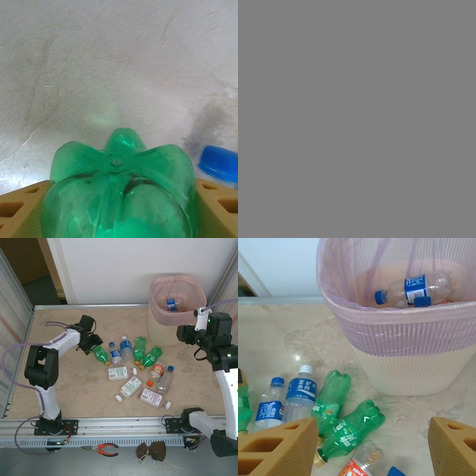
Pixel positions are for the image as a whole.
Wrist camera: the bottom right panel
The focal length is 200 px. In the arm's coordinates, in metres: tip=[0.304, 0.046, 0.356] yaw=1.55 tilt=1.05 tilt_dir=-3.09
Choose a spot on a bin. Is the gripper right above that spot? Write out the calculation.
Bin: at (422, 362)
Going straight down, the gripper lands at: (394, 468)
Offset right in the picture ≈ 0.054 m
Offset up in the picture ≈ 0.130 m
Picture right, in the arm's axes = (cos(yaw), sin(yaw)) = (cos(1.55), sin(1.55)) = (0.021, 1.000)
Picture up, in the arm's axes = (-sin(yaw), cos(yaw)) = (-1.000, 0.021)
Move = offset right × picture right + offset up × picture up = 0.054 × (0.021, 1.000) + 0.130 × (-1.000, 0.021) = (-0.129, 0.057) m
Target = tip + move = (0.304, 0.046) + (-0.129, 0.057) = (0.175, 0.103) m
Length of the move = √((-0.129)² + 0.057²) = 0.141 m
Lined up (within 0.02 m)? 0.141 ≥ 0.02, so no
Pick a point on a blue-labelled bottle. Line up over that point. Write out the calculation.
Blue-labelled bottle: at (412, 288)
Going straight down, the gripper lands at: (394, 468)
Offset right in the picture ≈ 0.059 m
Offset up in the picture ≈ 0.304 m
Picture right, in the arm's axes = (cos(yaw), sin(yaw)) = (cos(1.55), sin(1.55)) = (0.021, 1.000)
Picture up, in the arm's axes = (-sin(yaw), cos(yaw)) = (-1.000, 0.021)
Move = offset right × picture right + offset up × picture up = 0.059 × (0.021, 1.000) + 0.304 × (-1.000, 0.021) = (-0.303, 0.065) m
Target = tip + move = (0.304, 0.046) + (-0.303, 0.065) = (0.001, 0.111) m
Length of the move = √((-0.303)² + 0.065²) = 0.310 m
Lined up to begin with (within 0.02 m)? 0.310 ≥ 0.02, so no
